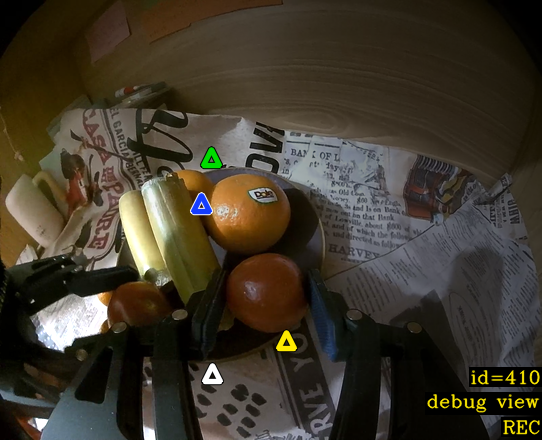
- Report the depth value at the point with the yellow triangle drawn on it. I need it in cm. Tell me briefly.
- Depth: 13.0 cm.
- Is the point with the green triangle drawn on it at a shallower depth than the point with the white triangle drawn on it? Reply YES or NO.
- NO
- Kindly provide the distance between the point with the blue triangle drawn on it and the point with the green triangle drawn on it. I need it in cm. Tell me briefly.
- Around 11.0 cm, point to point.
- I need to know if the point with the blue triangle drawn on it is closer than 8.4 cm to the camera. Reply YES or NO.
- NO
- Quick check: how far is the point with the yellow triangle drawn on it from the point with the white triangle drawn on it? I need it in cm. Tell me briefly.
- Just about 5.9 cm.
